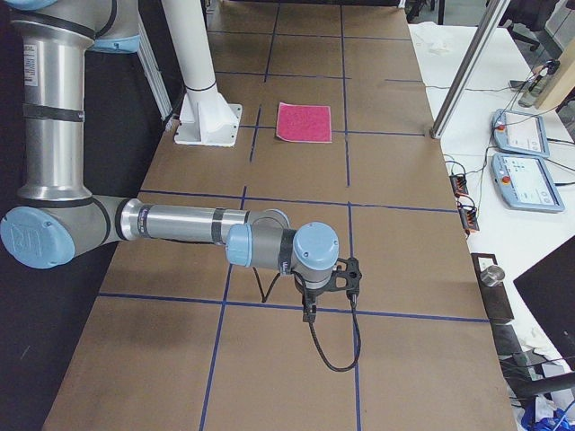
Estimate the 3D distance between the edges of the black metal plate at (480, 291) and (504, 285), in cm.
9.5
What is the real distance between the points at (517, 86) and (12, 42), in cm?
213.8
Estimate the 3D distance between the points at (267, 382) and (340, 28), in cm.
193.6
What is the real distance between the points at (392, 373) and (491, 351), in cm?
30.0
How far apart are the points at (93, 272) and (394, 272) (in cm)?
103.6
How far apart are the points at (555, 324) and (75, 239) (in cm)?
116.2
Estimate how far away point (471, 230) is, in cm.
127.4
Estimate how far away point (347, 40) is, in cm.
190.2
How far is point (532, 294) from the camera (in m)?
0.946
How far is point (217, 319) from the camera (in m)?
0.994
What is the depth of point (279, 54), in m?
1.821
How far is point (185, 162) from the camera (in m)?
1.352
